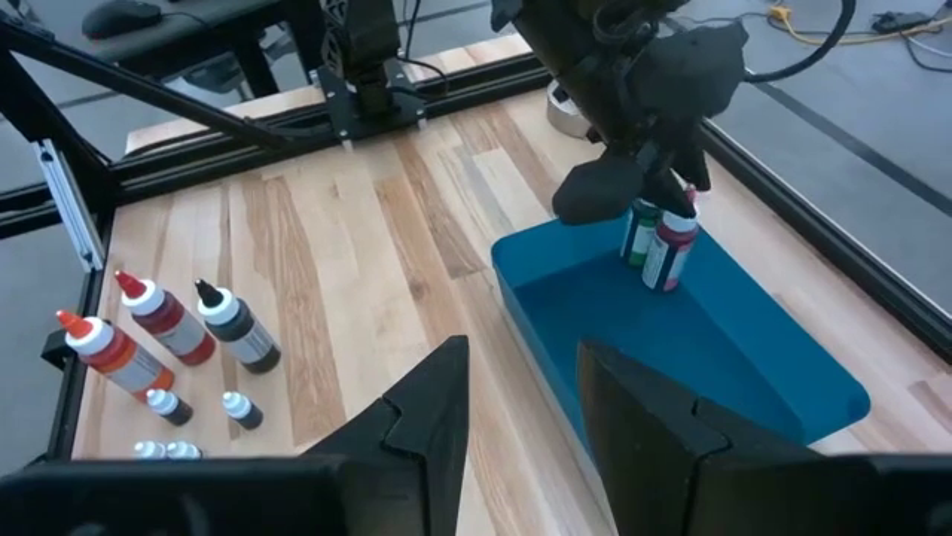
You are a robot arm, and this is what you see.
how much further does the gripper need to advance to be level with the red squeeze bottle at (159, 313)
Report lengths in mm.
269 mm

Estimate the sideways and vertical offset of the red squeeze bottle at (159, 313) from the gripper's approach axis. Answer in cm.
27.9 cm to the left; 11.9 cm down

